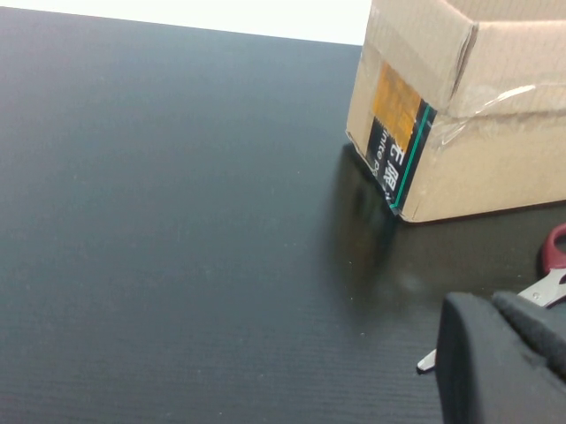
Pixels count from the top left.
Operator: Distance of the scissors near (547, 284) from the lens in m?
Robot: 0.312
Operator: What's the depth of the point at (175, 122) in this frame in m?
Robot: 0.410
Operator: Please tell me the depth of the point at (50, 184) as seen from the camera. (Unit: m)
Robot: 0.337
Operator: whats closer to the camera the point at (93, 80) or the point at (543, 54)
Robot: point at (543, 54)
